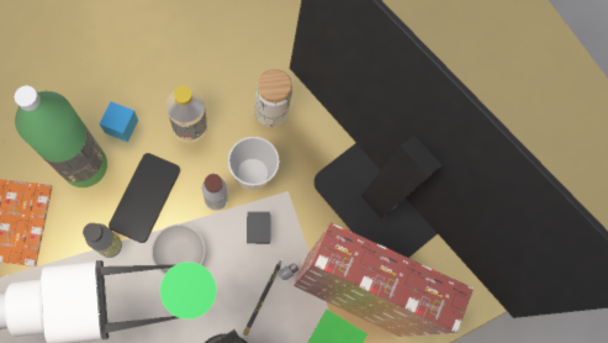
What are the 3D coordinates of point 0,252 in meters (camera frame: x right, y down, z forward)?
(-0.541, 0.144, 0.972)

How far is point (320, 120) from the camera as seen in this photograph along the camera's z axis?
1.12 m

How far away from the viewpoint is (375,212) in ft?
3.51

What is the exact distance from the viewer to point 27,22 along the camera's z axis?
111.8cm

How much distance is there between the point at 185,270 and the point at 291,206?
0.47m

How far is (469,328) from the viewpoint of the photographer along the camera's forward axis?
3.403 feet

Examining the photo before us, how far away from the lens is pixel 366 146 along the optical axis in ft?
3.23

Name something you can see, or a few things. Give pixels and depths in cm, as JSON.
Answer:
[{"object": "jar", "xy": [273, 98], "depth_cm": 99.0}]

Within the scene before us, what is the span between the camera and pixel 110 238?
3.016 feet

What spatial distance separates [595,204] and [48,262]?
992mm

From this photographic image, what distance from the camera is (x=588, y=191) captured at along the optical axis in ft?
3.73

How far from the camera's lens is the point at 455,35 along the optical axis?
120.5cm

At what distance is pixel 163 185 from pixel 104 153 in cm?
12.6

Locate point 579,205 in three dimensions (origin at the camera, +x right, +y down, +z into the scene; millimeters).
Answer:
(284, 36, 651)
